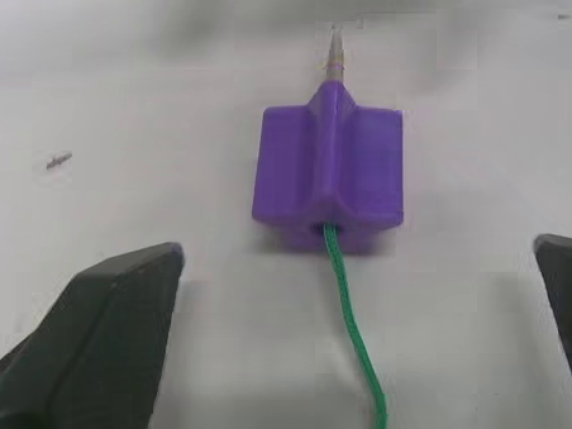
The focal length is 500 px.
Operator: Point (x=229, y=180) — depth?
[A] 13 cm [B] 24 cm [C] 42 cm [D] 76 cm
Robot: [A] 13 cm
Operator: Work out how far point (x=486, y=63) is from the camera's viewpoint.
[A] 14 cm [B] 8 cm [C] 25 cm
Robot: [A] 14 cm
Operator: Say the depth of point (x=281, y=74).
[A] 15 cm [B] 28 cm
Robot: [A] 15 cm
Operator: Roughly how far is point (x=415, y=243) from point (x=108, y=191) in the actual scene?
[A] 16 cm [B] 8 cm [C] 32 cm
Robot: [B] 8 cm
